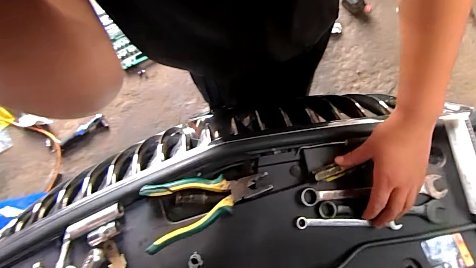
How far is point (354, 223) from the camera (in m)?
0.412
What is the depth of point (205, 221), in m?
0.398
